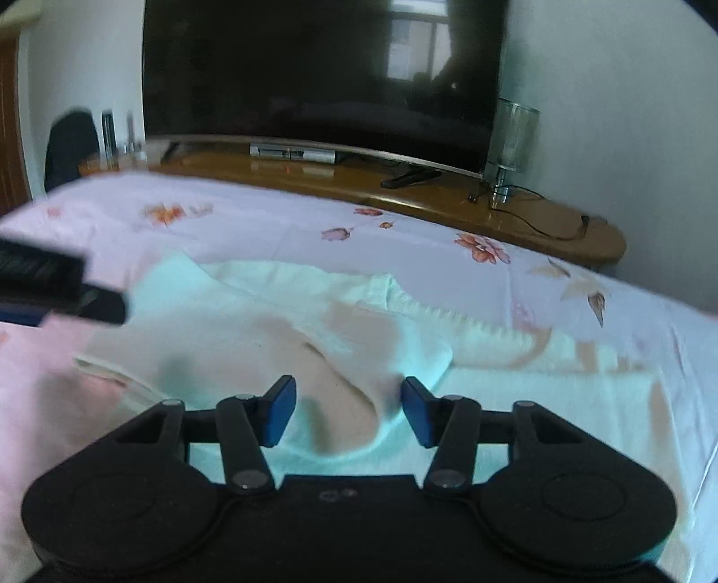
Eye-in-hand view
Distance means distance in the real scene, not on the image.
**how far apart the point at (540, 298) and the point at (406, 228)**
Roughly 17.7cm.

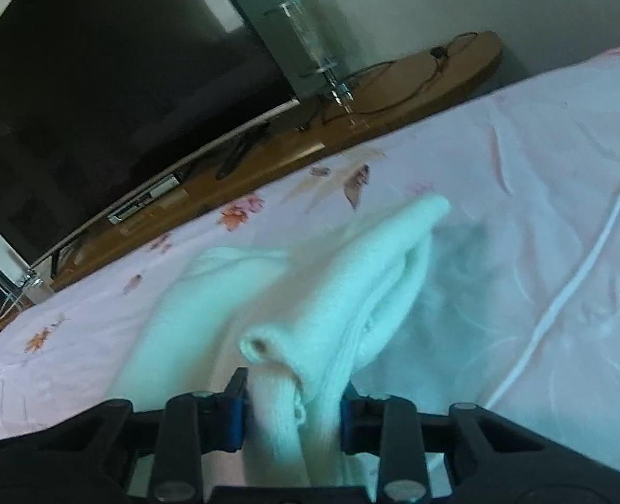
**how far apart the point at (517, 321) and the point at (476, 466)**
Roughly 14.2cm.

